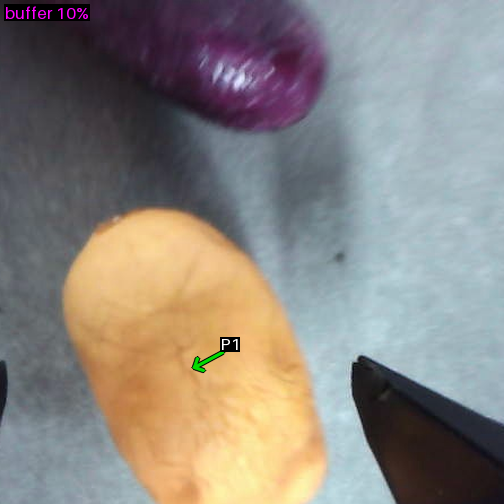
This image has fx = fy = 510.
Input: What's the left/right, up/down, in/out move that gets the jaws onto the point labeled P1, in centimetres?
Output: right: 0.3, up: 0.9 and back: 1.1
